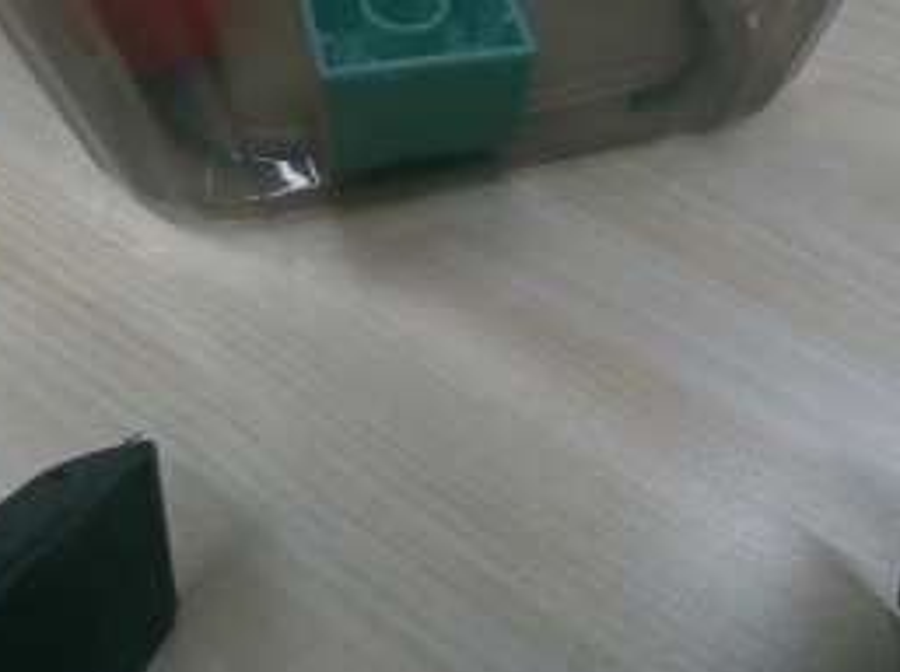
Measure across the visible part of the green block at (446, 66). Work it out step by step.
Physical size ≈ 2.7 cm
Edge pixels: (323, 86), (534, 52)
Size in pixels = √((534 − 323)² + (86 − 52)²) = 214 px
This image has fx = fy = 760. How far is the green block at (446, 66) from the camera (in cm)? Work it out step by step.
Depth = focal length × physical size ÷ size in pixels = 760 × 2.7 ÷ 214 = 9.6 cm
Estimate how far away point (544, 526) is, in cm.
10.3
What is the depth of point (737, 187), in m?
0.132
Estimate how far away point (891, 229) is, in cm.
12.8
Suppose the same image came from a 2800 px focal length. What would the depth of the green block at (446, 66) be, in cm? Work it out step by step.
Depth = focal length × physical size ÷ size in pixels = 2800 × 2.7 ÷ 214 = 35.3 cm
